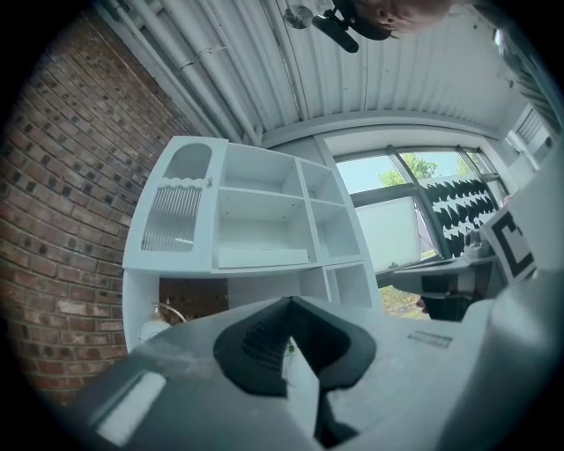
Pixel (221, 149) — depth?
53.3 centimetres
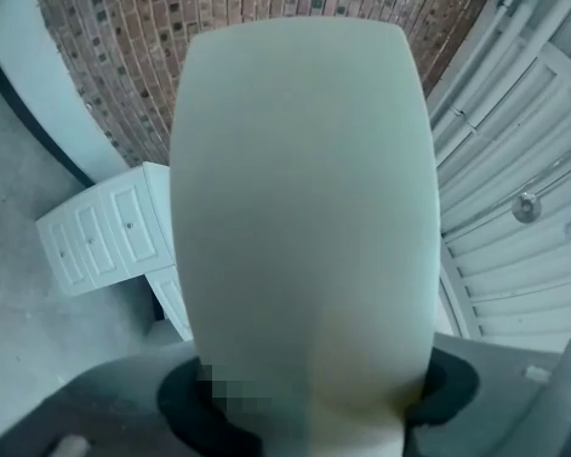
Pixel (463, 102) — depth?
72.6 centimetres
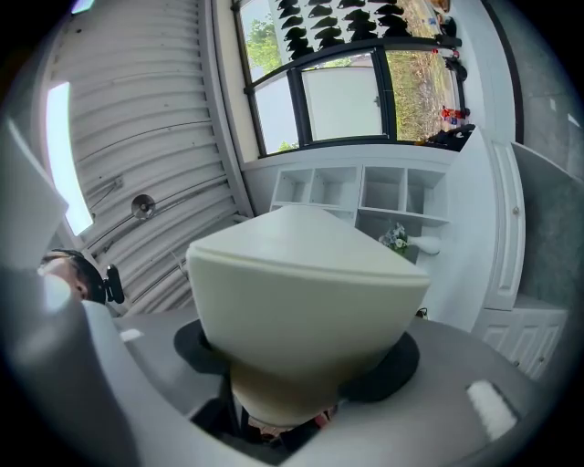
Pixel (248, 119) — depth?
139.0 centimetres
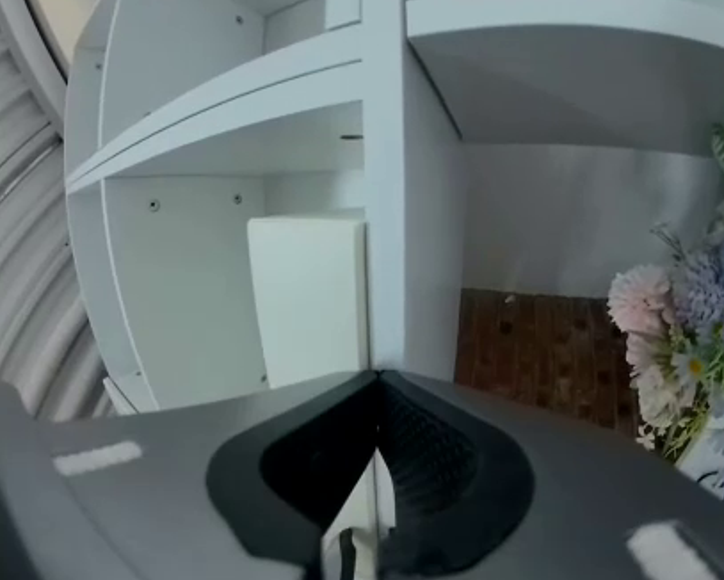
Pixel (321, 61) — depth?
7.6 centimetres
